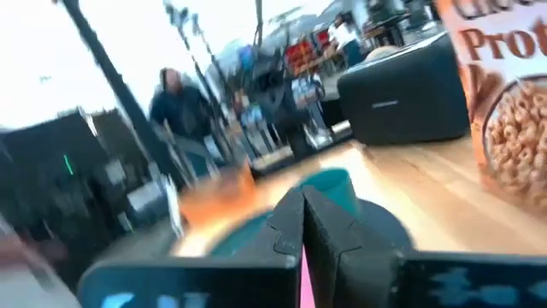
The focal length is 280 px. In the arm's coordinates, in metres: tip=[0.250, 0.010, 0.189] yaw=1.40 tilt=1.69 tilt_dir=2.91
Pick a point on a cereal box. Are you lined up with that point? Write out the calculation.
Cereal box: at (504, 94)
Going straight down, the gripper lands: below the image
Error right in the image ~ 0.214 m
Error up in the image ~ 0.178 m
Image right, in the arm's axes = (cos(yaw), sin(yaw)) = (cos(1.40), sin(1.40)) = (0.170, 0.985)
Image up, in the arm's axes = (-sin(yaw), cos(yaw)) = (-0.985, 0.170)
Move = error right * image right + error up * image up = 0.214 * (0.170, 0.985) + 0.178 * (-0.985, 0.170) = (-0.139, 0.241) m
Goal = tip + move = (0.250, 0.010) + (-0.139, 0.241) = (0.111, 0.251) m
Length of the move = sqrt((-0.139)**2 + 0.241**2) = 0.278 m
Lined up (within 0.02 m)? 0.278 >= 0.02, so no
